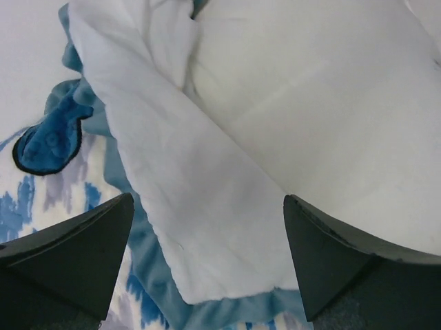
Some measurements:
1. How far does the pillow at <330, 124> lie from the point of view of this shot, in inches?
9.9 inches
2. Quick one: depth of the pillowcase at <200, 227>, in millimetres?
252 millimetres
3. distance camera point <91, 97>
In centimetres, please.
25.6 centimetres
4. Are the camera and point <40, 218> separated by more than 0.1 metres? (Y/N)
Y
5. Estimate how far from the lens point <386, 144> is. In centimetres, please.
25.0 centimetres
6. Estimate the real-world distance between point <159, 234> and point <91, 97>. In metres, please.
0.145 metres
